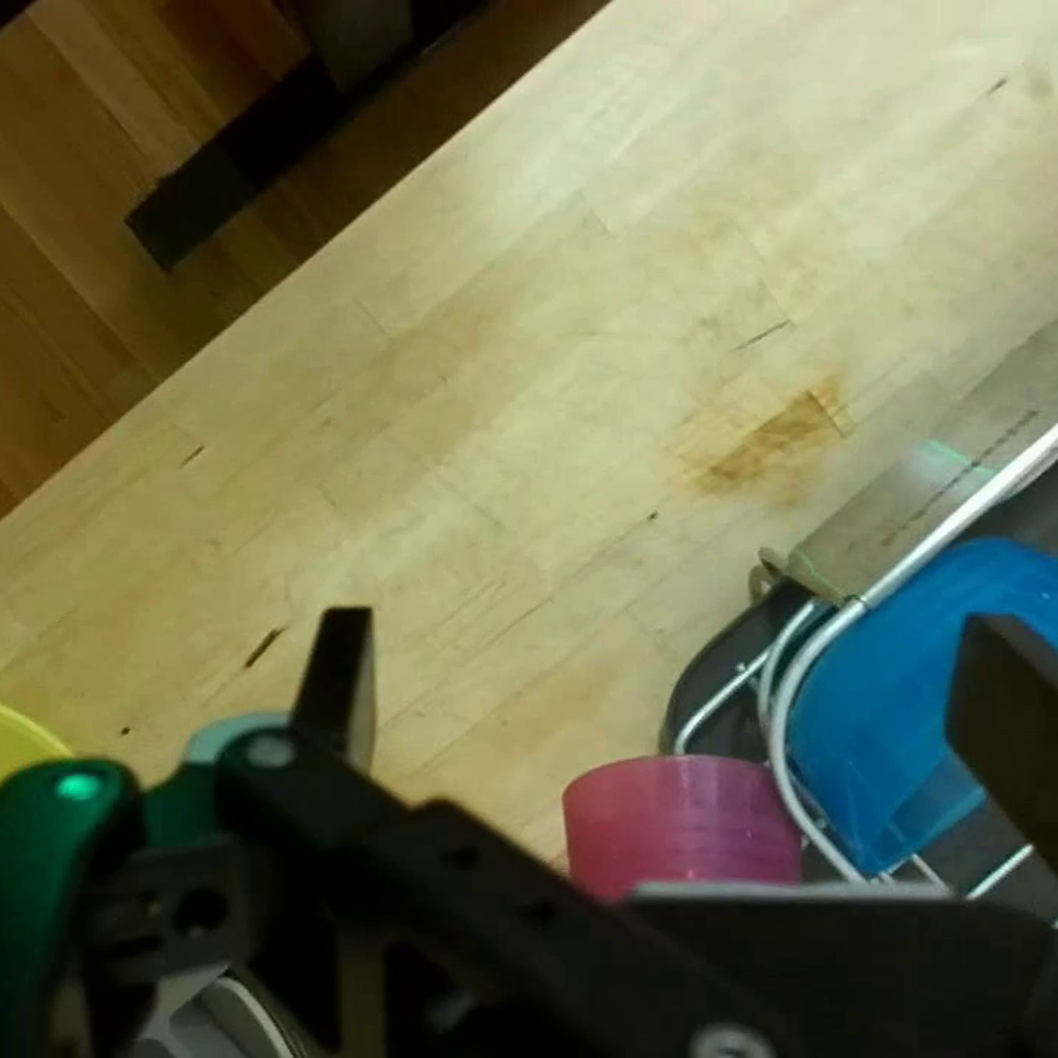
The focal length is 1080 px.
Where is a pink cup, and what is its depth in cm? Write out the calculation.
Location: (673, 817)
Edges: (566, 834), (786, 814)
Size in the image = √((786 − 566)² + (834 − 814)²) = 221 px
True size ≈ 6.8 cm
Distance = focal length × true size / size in the image = 1080 × 6.8 / 221 = 33.2 cm
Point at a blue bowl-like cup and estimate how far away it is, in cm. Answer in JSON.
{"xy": [882, 773], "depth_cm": 30.5}
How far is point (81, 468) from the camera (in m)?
0.427
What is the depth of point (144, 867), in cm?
10.8
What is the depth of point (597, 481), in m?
0.430
